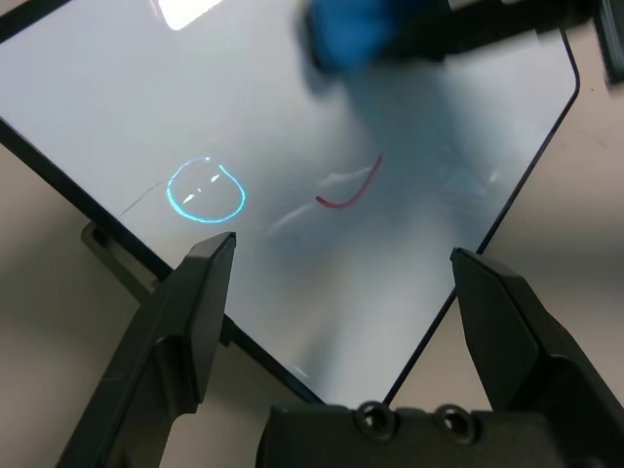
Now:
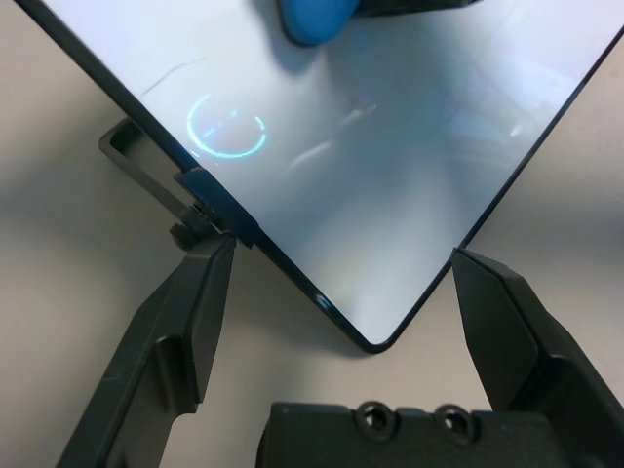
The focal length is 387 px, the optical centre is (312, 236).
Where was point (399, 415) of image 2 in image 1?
on the gripper
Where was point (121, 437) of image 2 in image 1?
on the gripper
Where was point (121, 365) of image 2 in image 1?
on the gripper
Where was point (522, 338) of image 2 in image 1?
on the gripper
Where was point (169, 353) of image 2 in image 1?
on the gripper
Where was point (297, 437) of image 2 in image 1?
on the gripper
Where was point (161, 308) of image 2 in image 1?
on the gripper
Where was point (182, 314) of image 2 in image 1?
on the gripper
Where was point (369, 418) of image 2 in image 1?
on the gripper
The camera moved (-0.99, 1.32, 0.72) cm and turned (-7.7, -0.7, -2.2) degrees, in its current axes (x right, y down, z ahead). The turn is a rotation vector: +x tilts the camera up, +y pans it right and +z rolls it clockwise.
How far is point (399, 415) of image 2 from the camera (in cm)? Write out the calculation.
Same point in image 1: it moves with the camera, so can't triangulate
Depth ≈ 6.1 cm
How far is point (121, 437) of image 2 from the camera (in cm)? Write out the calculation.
Same point in image 1: it moves with the camera, so can't triangulate
Depth ≈ 6.0 cm
